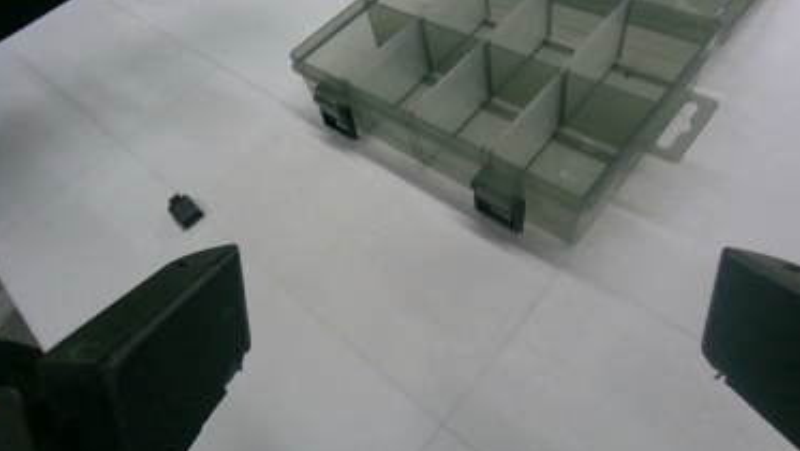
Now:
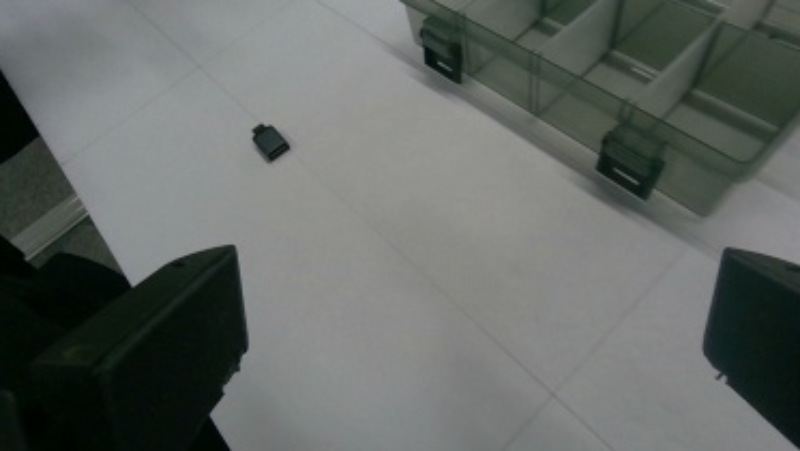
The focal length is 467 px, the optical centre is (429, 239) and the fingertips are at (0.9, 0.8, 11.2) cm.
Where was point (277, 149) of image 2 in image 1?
[191, 218]
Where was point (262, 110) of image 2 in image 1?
[179, 181]
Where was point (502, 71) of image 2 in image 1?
[388, 128]
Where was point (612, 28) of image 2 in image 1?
[486, 79]
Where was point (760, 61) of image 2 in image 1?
[609, 99]
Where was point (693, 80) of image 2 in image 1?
[558, 120]
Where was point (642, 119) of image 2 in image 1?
[498, 164]
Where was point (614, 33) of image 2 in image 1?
[489, 83]
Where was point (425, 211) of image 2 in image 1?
[327, 263]
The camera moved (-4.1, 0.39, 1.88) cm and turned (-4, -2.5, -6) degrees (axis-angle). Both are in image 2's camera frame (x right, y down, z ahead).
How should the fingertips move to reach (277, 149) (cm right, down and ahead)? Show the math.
Same point in image 1: (191, 218)
Lens distortion: small
Without the rotation = (191, 218) rotated by (4, 2.5, 6) degrees = (220, 163)
Disparity in x = 220 - 277 = -57 px
Pixels from centre = 220 - 429 = -209 px
Depth = (focal length * move right - pixels from centre * move ahead) / disparity = (467 * (-4.1) - (-209) * 1.88) / (-57) = (-1914.7 - (-392.92)) / (-57) = -1521.78 / (-57) = 26.7 cm
Right of the camera = (x - centre x) * depth / focal length = (277 - 429) * 26.7 / 467 = -8.7 cm
Down from the camera = (y - centre y) * depth / focal length = (149 - 239) * 26.7 / 467 = -5.1 cm
Offset = (right, down, depth) - fingertips = (-8.7, -5.1, 26.7) - (0.9, 0.8, 11.2) = (-9.6, -5.9, 15.5) cm
Is that point where the fingertips would close? no
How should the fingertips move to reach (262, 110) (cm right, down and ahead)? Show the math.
Same point in image 1: (179, 181)
Lens distortion: small
Without the rotation = (179, 181) rotated by (4, 2.5, 6) degrees = (211, 125)
Disparity in x = 211 - 262 = -51 px
Pixels from centre = 211 - 429 = -218 px
Depth = (focal length * move right - pixels from centre * move ahead) / disparity = (467 * (-4.1) - (-218) * 1.88) / (-51) = (-1914.7 - (-409.84)) / (-51) = -1504.86 / (-51) = 29.5 cm
Right of the camera = (x - centre x) * depth / focal length = (262 - 429) * 29.5 / 467 = -10.5 cm
Down from the camera = (y - centre y) * depth / focal length = (110 - 239) * 29.5 / 467 = -8.1 cm
Offset = (right, down, depth) - fingertips = (-10.5, -8.1, 29.5) - (0.9, 0.8, 11.2) = (-11.4, -8.9, 18.3) cm
Is that point where the fingertips would close? no
